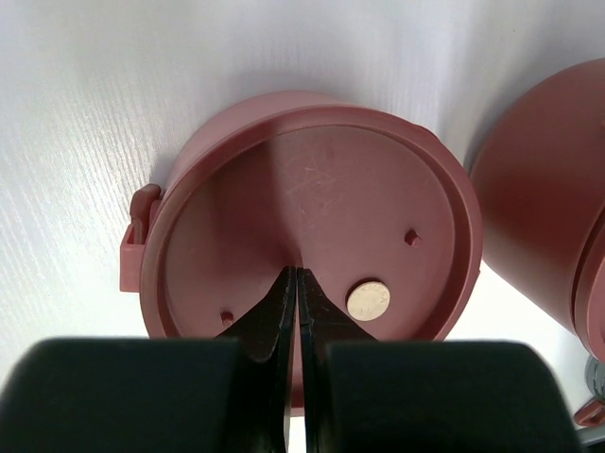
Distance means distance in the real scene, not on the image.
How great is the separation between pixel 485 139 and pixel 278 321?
0.190 metres

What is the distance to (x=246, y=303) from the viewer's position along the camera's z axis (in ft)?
0.514

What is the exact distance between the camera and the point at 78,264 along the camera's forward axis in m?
0.195

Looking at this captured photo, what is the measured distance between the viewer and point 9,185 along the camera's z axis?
0.171m

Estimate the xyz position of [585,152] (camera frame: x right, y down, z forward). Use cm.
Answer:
(11.6, -3.2, 15.0)

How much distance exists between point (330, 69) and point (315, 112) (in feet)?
0.244

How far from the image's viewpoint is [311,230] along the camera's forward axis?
15.0cm

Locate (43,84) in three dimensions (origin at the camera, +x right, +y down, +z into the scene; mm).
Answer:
(-113, -63, 158)

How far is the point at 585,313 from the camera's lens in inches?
6.21

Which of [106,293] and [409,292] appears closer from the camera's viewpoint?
[409,292]

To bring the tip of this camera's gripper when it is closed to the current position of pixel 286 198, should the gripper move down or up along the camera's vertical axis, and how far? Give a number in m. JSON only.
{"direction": "up", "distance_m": 0.031}

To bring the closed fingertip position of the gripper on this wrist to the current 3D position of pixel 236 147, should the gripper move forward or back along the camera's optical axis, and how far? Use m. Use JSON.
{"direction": "back", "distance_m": 0.028}

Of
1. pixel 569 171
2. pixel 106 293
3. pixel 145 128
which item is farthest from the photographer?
pixel 106 293

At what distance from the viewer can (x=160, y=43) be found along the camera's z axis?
0.531ft

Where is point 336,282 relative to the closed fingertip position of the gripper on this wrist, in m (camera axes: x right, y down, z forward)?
(0.016, 0.004, 0.013)

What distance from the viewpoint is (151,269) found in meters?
0.133

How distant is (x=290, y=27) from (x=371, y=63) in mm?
45

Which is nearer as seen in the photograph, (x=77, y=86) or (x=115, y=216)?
(x=77, y=86)

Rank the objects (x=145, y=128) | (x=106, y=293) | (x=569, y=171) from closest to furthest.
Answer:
(x=569, y=171)
(x=145, y=128)
(x=106, y=293)

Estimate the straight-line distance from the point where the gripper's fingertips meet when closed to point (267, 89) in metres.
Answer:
0.095

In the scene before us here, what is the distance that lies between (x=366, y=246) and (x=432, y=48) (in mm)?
114

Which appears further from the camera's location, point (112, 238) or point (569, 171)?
point (112, 238)

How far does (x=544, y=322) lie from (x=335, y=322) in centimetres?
30.0

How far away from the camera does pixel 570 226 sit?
0.152 m

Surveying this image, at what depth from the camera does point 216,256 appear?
0.474ft

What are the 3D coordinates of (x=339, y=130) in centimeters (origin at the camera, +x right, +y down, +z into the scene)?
(1.3, -3.6, 13.2)

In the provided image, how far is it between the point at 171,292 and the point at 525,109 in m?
0.196
